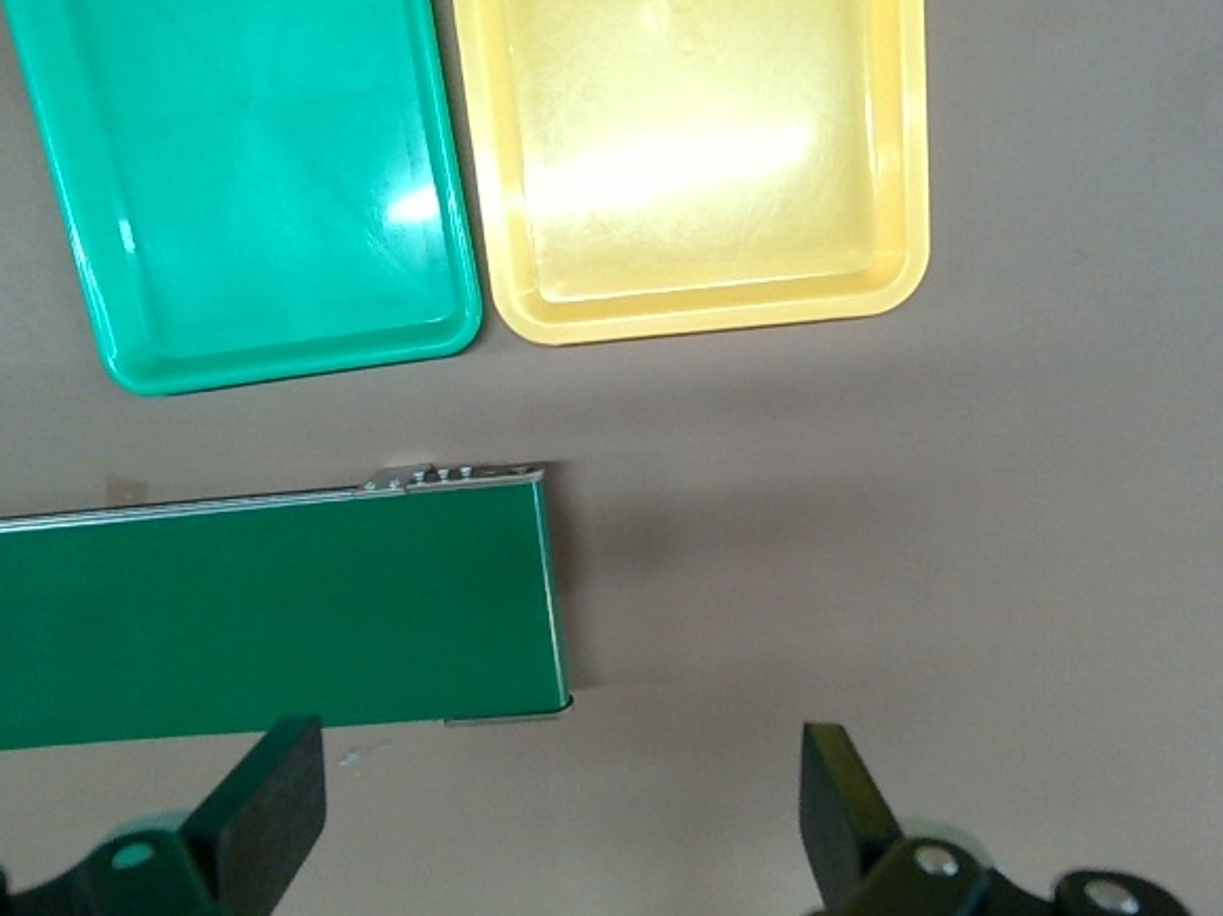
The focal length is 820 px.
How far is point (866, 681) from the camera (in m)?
0.577
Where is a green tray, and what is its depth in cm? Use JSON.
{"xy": [236, 93], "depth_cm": 50.7}
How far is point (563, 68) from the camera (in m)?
0.495
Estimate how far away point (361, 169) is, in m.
0.514
